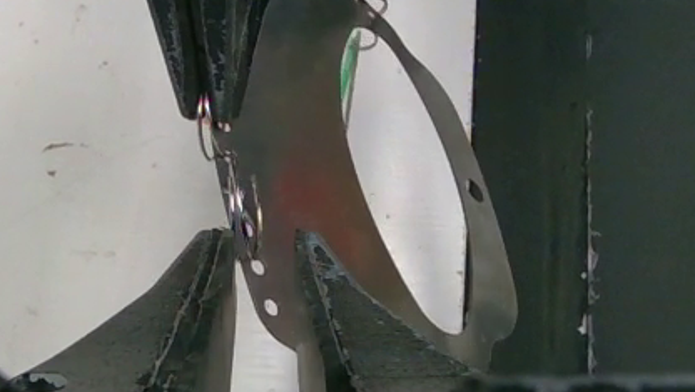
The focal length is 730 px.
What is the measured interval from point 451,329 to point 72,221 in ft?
0.702

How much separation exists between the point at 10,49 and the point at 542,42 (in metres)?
0.317

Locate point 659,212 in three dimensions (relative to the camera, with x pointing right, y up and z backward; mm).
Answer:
(162, -8, -400)

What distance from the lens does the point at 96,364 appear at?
0.078 m

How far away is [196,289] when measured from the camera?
106 millimetres

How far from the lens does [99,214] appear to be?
397 mm

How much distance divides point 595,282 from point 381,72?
0.160 metres

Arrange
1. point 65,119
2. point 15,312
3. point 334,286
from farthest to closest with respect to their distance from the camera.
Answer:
point 65,119 > point 15,312 > point 334,286

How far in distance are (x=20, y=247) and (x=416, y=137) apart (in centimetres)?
23.0

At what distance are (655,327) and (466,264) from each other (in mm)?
97

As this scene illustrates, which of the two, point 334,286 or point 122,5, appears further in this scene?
point 122,5

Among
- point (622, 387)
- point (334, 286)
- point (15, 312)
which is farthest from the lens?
point (15, 312)

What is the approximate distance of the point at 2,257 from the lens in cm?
39.1

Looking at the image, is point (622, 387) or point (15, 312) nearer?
point (622, 387)

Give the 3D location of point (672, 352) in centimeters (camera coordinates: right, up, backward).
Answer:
(16.0, -7.7, -38.1)

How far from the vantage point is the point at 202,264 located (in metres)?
0.119

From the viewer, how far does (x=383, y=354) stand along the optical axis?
0.086 meters

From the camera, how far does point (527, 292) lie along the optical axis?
15.29 inches

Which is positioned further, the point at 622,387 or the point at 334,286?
the point at 334,286

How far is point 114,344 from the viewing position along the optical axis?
86 mm

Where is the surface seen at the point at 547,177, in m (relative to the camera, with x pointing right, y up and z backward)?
(0.106, 0.010, -0.404)

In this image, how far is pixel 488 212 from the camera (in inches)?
15.68

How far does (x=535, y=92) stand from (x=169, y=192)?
0.212 m
